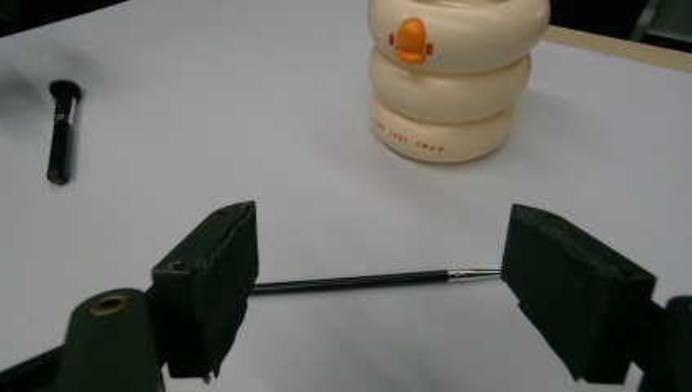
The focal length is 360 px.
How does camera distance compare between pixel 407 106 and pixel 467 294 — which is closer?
pixel 467 294

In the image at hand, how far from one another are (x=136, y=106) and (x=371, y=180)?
0.782 feet

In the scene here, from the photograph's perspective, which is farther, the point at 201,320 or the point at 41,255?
the point at 41,255

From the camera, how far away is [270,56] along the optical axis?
37.4cm

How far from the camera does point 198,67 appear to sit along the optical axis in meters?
0.369

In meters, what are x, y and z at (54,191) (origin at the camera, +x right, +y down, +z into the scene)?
(-0.209, -0.003, 0.253)

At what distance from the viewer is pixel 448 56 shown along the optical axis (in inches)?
7.14

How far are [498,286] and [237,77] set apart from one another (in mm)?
298

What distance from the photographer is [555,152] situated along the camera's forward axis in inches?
9.47

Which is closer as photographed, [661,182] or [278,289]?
[278,289]

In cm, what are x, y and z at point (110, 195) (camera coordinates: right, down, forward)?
(-16.3, 0.0, 24.5)

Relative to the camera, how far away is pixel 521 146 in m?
0.248

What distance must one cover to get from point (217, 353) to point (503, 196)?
0.629ft

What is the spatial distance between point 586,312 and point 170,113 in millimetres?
329

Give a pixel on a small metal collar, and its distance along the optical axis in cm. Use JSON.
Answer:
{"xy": [462, 275], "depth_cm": 17.9}

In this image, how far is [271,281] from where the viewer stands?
188 mm

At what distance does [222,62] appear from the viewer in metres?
0.373

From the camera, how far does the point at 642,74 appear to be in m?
0.300
